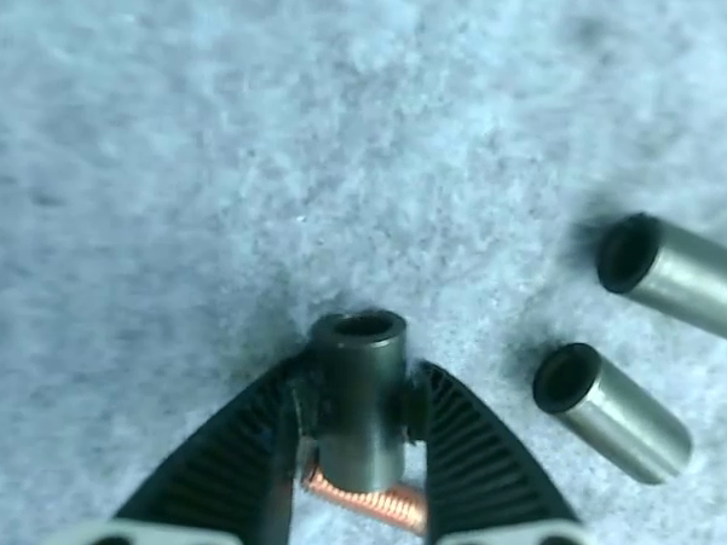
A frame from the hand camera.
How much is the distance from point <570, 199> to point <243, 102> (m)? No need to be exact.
Roughly 0.07 metres.
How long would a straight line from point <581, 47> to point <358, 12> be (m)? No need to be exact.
roughly 0.04 metres
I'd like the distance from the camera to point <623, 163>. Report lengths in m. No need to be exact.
The depth is 0.11 metres.
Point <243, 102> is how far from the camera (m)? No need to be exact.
I'd say 0.10 metres.
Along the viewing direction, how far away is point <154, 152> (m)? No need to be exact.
I'd estimate 0.10 metres.
